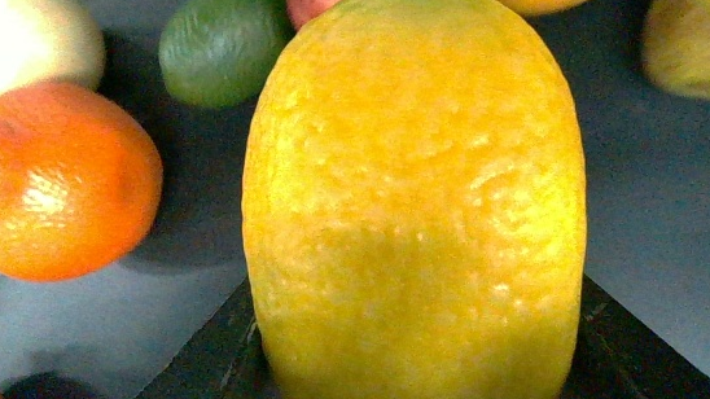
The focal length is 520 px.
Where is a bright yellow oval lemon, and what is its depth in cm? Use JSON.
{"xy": [416, 215], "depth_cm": 6.4}
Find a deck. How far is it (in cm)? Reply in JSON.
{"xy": [688, 231], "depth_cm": 21.7}
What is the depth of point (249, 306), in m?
0.08
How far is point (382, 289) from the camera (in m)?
0.07
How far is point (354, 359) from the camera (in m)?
0.07
